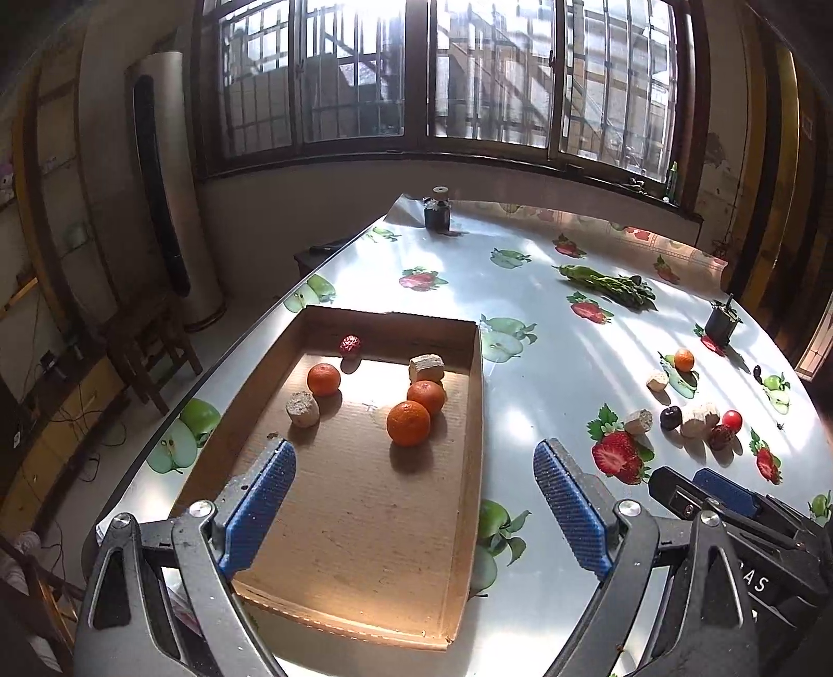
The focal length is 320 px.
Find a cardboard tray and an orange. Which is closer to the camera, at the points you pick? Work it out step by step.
Cardboard tray: pixel (365, 551), depth ≈ 18.8 cm
Orange: pixel (409, 419), depth ≈ 24.4 cm
Comparison: 18.8 < 24.4
Closer: cardboard tray
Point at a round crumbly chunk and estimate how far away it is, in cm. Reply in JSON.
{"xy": [302, 408], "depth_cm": 26.0}
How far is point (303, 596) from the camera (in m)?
0.16
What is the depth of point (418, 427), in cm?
24.4
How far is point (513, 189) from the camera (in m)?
1.16
